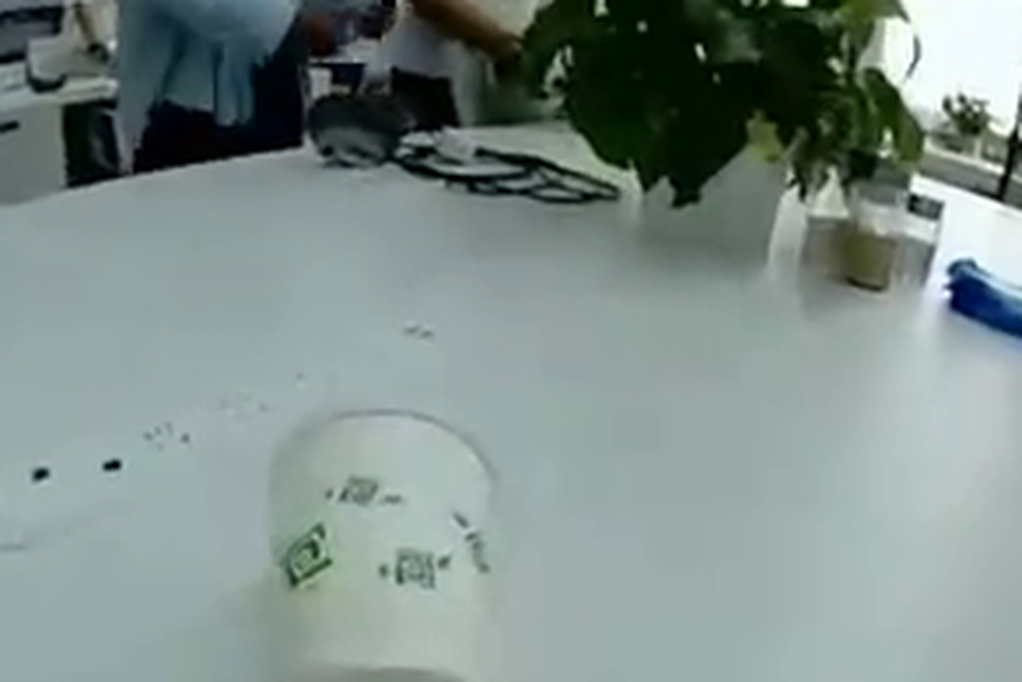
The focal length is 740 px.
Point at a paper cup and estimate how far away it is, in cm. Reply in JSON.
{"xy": [379, 501], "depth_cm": 18.9}
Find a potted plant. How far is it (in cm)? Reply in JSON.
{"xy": [705, 82], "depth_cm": 53.8}
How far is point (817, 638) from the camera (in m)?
0.228
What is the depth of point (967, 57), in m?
3.924
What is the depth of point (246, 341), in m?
0.417
